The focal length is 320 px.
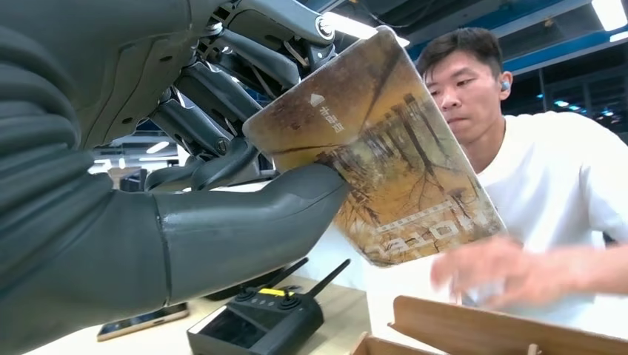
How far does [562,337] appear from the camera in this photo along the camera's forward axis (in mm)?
171

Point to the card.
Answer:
[385,159]
